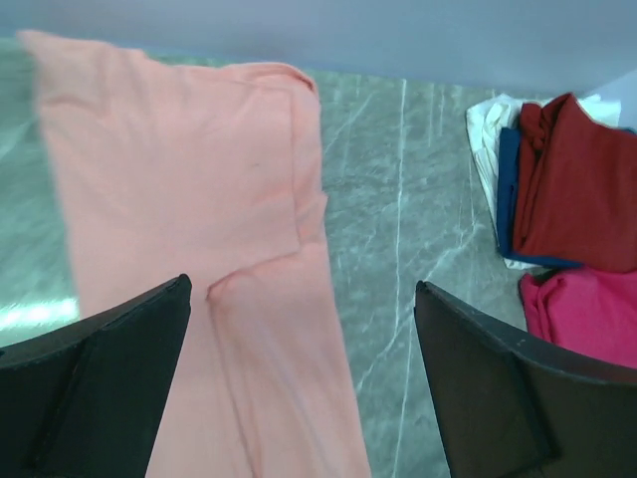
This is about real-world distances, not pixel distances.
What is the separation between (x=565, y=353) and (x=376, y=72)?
44.5 cm

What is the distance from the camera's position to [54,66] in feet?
1.058

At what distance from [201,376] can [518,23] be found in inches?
18.63

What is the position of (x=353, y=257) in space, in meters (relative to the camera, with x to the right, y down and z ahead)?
(0.039, 0.017, 0.418)

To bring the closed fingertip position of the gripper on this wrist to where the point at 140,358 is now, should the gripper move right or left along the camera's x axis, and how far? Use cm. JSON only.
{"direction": "left", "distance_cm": 4.4}

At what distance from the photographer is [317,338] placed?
386 millimetres

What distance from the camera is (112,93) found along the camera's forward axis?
1.112 ft

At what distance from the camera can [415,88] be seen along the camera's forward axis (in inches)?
19.43

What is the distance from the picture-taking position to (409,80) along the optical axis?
492 millimetres

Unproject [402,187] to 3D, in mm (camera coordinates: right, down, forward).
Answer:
(101, -64, 461)

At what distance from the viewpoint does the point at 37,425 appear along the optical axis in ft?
0.227

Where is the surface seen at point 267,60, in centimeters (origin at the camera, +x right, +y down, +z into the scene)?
(-5.3, -19.1, 40.9)

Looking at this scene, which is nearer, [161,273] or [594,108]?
[161,273]

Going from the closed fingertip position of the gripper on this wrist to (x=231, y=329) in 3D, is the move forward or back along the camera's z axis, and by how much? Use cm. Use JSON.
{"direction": "forward", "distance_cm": 20.3}

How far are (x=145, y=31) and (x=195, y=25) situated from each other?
44 millimetres

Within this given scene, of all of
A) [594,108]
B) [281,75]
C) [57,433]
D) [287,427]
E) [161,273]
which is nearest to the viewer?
[57,433]

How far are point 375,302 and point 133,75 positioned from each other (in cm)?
32.3

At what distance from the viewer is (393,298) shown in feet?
1.416

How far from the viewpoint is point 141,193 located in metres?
0.337

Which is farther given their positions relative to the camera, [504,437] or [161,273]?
[161,273]

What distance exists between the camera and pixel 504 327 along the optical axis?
97mm

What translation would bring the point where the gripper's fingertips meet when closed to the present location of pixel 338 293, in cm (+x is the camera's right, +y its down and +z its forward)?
(2.8, 3.6, 25.4)

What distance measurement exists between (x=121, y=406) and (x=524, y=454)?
0.092 meters

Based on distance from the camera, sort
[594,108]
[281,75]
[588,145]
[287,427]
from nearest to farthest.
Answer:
[287,427], [281,75], [588,145], [594,108]

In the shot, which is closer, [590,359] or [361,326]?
[590,359]

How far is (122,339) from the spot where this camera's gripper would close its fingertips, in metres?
0.067

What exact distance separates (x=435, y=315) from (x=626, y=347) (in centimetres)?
59.4
